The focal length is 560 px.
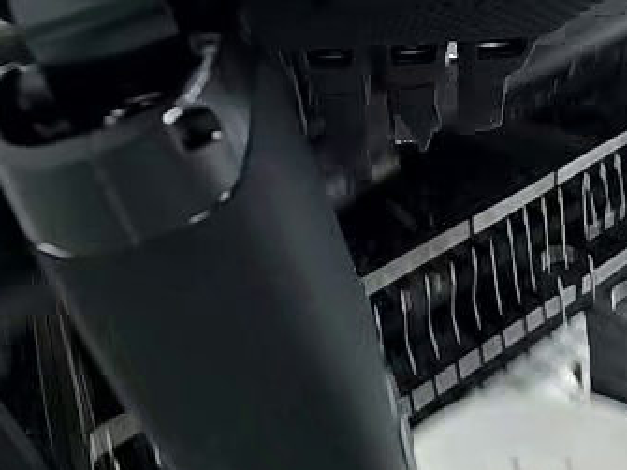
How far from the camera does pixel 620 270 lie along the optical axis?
37.8cm

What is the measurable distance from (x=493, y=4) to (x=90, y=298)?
5.6 centimetres

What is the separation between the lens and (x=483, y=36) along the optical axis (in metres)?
0.066

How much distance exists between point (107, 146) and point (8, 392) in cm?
22.9

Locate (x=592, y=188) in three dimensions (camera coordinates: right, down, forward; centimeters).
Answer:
(18.8, -3.1, 36.1)

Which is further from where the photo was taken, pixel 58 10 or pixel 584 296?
pixel 584 296

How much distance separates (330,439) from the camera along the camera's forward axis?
0.263 feet

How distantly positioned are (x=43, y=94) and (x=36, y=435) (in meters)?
0.239

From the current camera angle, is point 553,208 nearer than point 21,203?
No

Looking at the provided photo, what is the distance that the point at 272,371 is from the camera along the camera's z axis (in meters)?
0.073

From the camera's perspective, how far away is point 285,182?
0.065 metres

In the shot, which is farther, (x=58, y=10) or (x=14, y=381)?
(x=14, y=381)

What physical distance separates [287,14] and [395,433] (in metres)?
0.063

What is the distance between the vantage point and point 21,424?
0.254m

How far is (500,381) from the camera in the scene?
35.6 cm

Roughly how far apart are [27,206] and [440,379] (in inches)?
12.32

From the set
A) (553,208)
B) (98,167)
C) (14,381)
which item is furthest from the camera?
(553,208)

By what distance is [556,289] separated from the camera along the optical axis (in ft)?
1.202

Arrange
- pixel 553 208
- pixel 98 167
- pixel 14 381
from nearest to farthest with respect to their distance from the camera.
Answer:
pixel 98 167 → pixel 14 381 → pixel 553 208

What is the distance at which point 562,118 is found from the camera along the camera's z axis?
1.111ft

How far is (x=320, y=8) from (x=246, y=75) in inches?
0.45

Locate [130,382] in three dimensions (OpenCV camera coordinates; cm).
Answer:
(-2.2, 1.8, 7.3)

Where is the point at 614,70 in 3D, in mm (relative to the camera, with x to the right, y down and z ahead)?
(196, -107, 341)
